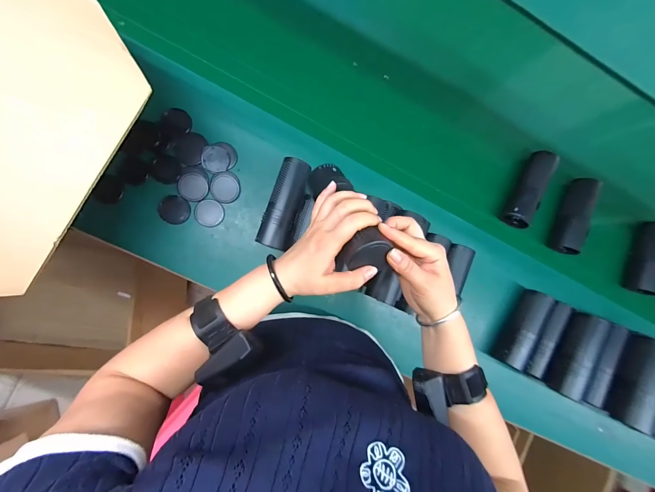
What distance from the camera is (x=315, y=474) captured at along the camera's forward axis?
18.2 cm

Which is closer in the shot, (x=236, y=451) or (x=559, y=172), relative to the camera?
(x=236, y=451)

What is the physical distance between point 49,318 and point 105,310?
142mm

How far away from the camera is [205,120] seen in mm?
538

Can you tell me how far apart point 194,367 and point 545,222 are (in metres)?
0.74

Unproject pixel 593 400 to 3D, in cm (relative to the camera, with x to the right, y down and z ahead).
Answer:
(51.3, 29.7, 55.9)

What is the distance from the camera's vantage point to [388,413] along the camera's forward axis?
0.748ft

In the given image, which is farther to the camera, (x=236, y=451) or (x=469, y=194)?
(x=469, y=194)

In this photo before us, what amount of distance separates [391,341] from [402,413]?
0.34m

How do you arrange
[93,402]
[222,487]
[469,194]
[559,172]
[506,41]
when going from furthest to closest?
[506,41]
[469,194]
[559,172]
[93,402]
[222,487]

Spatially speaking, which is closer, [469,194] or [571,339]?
[571,339]

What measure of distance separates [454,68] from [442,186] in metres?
0.96

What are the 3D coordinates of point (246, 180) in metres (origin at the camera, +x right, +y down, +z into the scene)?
(-0.153, -0.123, 0.550)

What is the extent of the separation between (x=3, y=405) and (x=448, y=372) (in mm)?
1632

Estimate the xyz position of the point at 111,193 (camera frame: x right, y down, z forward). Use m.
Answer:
(-0.372, -0.090, 0.499)

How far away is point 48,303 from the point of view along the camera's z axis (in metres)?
0.91

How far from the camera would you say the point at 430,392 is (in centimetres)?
31.7

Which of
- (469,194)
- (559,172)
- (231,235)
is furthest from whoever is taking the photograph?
(469,194)

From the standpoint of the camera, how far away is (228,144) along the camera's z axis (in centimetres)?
54.4

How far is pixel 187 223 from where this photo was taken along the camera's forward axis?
1.732 ft

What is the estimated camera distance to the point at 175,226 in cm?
52.2

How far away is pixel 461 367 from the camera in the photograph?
33.7cm

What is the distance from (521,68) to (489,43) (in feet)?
0.64
